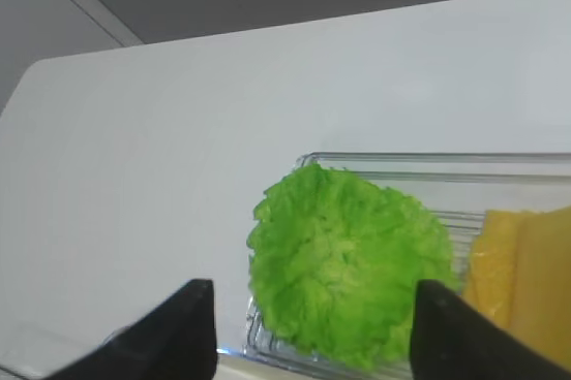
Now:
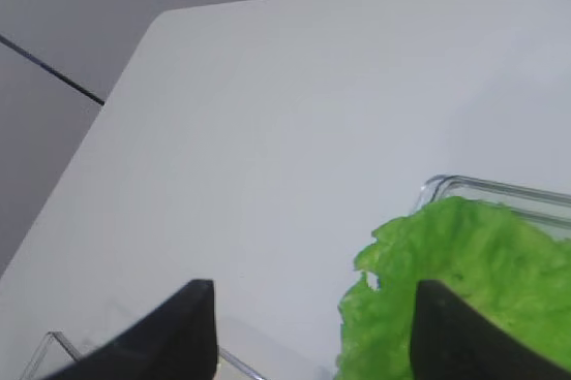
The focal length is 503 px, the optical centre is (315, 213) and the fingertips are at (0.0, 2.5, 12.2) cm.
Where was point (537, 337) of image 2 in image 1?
[375, 249]
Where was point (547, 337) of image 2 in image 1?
[381, 248]
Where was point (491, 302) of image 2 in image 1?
[345, 232]
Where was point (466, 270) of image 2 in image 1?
[327, 212]
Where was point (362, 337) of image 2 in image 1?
[264, 255]
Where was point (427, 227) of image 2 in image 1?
[298, 183]
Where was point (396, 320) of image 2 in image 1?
[285, 245]
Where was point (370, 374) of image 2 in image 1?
[272, 281]
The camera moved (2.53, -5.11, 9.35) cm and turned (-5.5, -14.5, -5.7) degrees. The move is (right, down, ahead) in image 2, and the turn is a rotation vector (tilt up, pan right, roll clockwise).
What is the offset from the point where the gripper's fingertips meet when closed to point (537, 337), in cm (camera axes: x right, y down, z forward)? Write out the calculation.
Same point in image 1: (375, 249)
Lens distortion: small
Without the rotation = (375, 249) rotated by (5.5, 14.5, 5.7) degrees = (509, 214)
Disparity in y = 214 - 337 = -123 px
Pixels from centre = 214 - 213 = 1 px
Depth = (focal length * move down - pixels from centre * move ahead) / disparity = (503 * (-5.11) - 1 * 9.35) / (-123) = (-2570.33 - 9.35) / (-123) = -2579.68 / (-123) = 21.0 cm
Right of the camera = (x - centre x) * depth / focal length = (537 - 315) * 21.0 / 503 = 9.3 cm
Down from the camera = (y - centre y) * depth / focal length = (337 - 213) * 21.0 / 503 = 5.2 cm
Offset = (right, down, depth) - fingertips = (9.3, 5.2, 21.0) - (0.0, 2.5, 12.2) = (9.3, 2.7, 8.8) cm
Between the fingers? no
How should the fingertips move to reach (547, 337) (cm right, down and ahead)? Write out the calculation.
Same point in image 1: (381, 248)
Lens distortion: small
Without the rotation = (381, 248) rotated by (5.5, 14.5, 5.7) degrees = (516, 214)
Disparity in y = 214 - 337 = -123 px
Pixels from centre = 214 - 213 = 1 px
Depth = (focal length * move down - pixels from centre * move ahead) / disparity = (503 * (-5.11) - 1 * 9.35) / (-123) = (-2570.33 - 9.35) / (-123) = -2579.68 / (-123) = 21.0 cm
Right of the camera = (x - centre x) * depth / focal length = (547 - 315) * 21.0 / 503 = 9.7 cm
Down from the camera = (y - centre y) * depth / focal length = (337 - 213) * 21.0 / 503 = 5.2 cm
Offset = (right, down, depth) - fingertips = (9.7, 5.2, 21.0) - (0.0, 2.5, 12.2) = (9.7, 2.7, 8.8) cm
Between the fingers? no
